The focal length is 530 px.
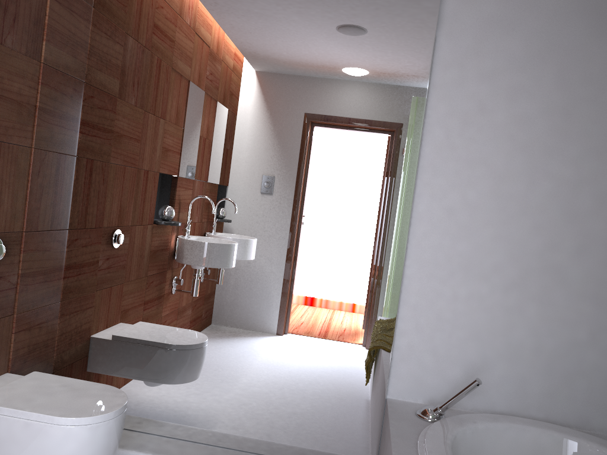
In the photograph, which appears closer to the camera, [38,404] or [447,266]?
[38,404]

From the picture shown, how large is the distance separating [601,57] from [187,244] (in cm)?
180

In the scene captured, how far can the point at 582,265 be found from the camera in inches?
80.4

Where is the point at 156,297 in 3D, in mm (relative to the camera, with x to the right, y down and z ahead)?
(-626, 296, 2235)

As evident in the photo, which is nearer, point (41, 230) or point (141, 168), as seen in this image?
point (41, 230)

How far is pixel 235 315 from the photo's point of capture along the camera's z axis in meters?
2.19

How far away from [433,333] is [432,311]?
0.09 metres

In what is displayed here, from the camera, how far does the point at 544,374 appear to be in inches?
81.5

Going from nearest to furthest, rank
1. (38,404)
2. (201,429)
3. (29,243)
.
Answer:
(38,404)
(29,243)
(201,429)

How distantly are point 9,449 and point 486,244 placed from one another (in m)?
1.82

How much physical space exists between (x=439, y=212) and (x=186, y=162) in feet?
3.48

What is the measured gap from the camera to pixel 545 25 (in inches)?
80.1

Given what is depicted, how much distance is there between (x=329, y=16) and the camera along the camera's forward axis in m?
2.11

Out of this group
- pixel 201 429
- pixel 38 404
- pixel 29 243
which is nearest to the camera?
pixel 38 404

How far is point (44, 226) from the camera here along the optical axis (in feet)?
6.89

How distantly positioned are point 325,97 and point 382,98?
0.23 m

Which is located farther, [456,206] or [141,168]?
[141,168]

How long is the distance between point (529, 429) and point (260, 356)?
3.48 ft

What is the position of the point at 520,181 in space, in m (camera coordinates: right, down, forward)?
(0.85, -0.18, 2.06)

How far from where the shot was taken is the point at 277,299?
2170 mm

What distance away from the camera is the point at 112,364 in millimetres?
2268

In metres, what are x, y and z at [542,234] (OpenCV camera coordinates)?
(0.94, 0.03, 2.06)

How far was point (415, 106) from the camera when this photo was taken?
2.08 metres
